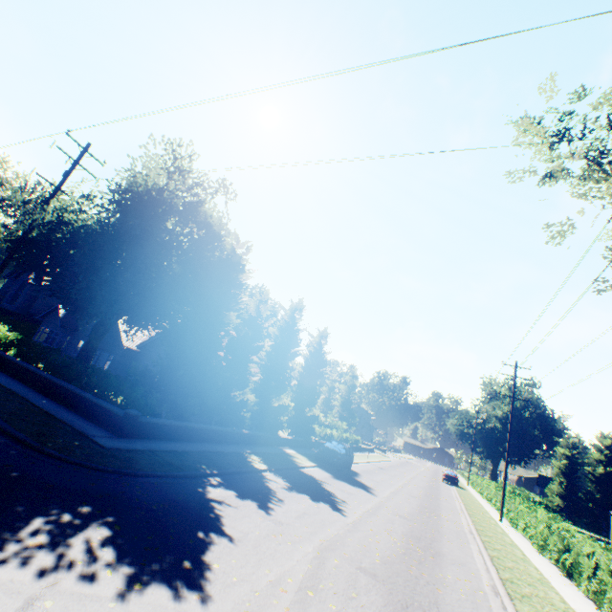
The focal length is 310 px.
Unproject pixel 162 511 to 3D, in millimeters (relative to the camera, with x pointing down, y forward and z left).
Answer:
(4501, 6715, 3158)

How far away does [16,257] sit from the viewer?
1536cm

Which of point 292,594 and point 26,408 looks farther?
point 26,408

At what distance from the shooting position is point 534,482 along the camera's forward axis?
73750 millimetres

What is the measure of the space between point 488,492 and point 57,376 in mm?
39723

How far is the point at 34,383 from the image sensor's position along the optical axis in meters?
14.1

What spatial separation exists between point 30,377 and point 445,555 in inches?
745

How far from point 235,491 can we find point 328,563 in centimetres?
393

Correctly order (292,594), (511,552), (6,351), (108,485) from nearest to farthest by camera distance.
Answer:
(292,594)
(108,485)
(511,552)
(6,351)

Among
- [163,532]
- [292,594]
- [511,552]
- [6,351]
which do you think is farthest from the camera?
[6,351]

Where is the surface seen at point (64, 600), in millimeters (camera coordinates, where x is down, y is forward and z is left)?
(3547, 3691, 2913)

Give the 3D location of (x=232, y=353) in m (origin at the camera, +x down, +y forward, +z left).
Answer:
(2.85, 18.41, 4.40)

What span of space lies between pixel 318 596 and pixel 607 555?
35.7 ft

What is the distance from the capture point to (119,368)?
25.8 metres

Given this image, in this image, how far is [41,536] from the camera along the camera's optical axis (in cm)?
463

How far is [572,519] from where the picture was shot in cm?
4350

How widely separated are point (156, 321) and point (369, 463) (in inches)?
1062

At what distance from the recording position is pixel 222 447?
49.6 ft

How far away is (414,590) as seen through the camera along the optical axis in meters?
7.07

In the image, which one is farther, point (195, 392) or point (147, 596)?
point (195, 392)

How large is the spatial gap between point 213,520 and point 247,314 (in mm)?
12985

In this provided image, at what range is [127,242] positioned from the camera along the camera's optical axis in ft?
50.6

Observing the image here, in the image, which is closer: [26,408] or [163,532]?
[163,532]
